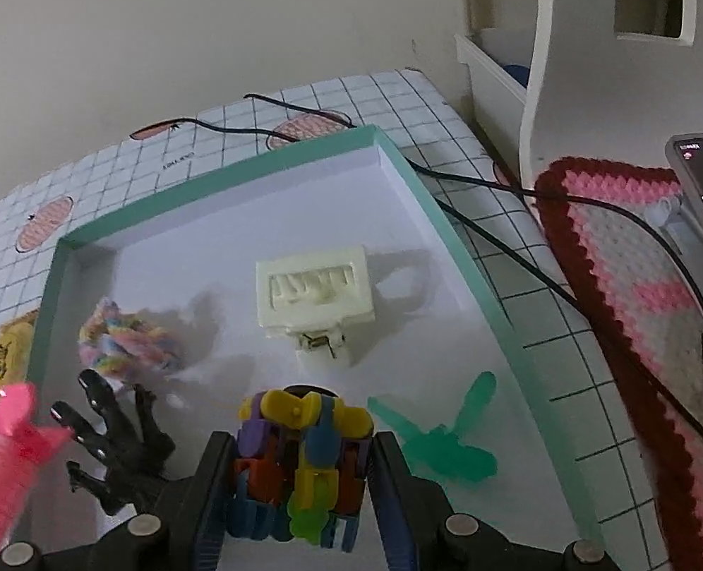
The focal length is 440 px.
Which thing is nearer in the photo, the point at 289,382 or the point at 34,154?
the point at 289,382

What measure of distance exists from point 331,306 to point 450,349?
0.185ft

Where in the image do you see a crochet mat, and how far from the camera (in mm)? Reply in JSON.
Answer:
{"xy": [642, 397], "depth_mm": 170}

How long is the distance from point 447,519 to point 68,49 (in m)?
0.529

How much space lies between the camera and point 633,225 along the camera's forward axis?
0.770ft

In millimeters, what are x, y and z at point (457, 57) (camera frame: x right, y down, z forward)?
(130, -270, 455)

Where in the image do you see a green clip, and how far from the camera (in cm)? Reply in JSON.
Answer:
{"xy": [437, 440], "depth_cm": 15.5}

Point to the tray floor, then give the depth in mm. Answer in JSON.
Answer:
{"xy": [219, 246], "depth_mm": 252}

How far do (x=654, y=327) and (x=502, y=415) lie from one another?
0.113 m

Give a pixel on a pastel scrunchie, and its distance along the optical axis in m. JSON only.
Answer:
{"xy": [127, 337], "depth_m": 0.182}

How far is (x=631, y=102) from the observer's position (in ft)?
0.694

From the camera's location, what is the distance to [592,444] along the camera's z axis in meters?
0.155

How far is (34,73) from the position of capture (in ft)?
1.172

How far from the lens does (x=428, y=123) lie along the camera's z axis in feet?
1.052

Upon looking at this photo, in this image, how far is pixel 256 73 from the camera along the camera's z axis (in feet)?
1.439

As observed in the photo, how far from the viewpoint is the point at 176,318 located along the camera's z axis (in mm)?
222

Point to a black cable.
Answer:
(501, 185)

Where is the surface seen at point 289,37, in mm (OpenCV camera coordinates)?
(-59, -271, 416)

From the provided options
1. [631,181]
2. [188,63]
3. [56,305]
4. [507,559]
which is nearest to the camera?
[507,559]

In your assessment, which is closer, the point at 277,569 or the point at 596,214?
the point at 277,569

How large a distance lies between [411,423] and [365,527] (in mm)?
44

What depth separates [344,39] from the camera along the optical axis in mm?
428
